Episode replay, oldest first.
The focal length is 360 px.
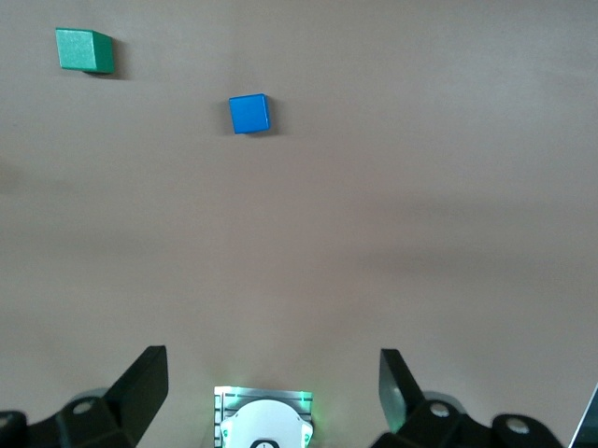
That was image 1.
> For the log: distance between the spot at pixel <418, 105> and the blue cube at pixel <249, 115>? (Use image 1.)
25.8 centimetres
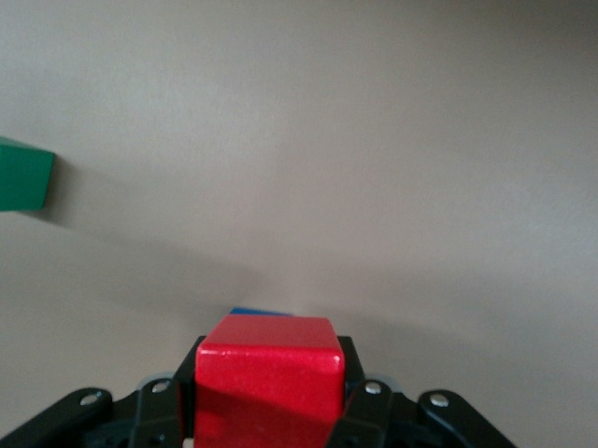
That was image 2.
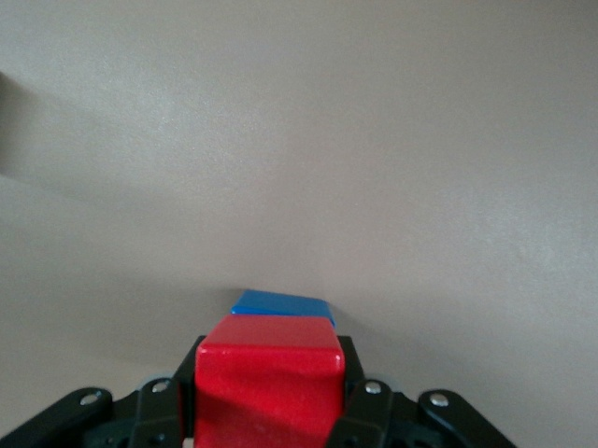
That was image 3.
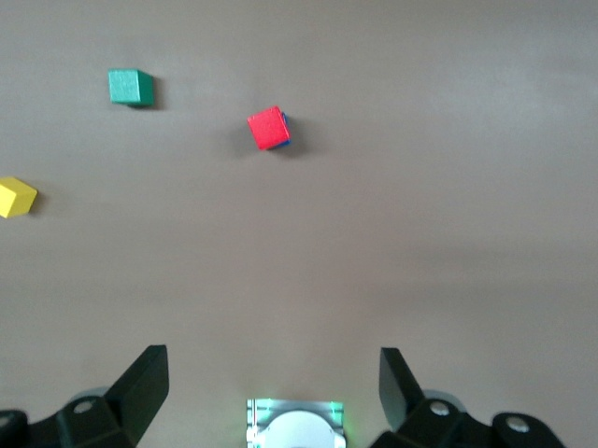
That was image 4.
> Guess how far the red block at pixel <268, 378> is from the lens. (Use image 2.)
12.3 centimetres
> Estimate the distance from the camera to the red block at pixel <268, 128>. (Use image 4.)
53.3 centimetres
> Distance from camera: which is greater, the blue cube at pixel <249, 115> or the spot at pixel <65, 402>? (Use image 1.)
the spot at pixel <65, 402>
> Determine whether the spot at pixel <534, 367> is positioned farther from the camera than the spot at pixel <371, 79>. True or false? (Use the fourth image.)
true
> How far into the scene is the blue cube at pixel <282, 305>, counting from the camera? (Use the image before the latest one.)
19.5 centimetres
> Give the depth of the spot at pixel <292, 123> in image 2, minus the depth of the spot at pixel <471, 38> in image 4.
-30.5 centimetres
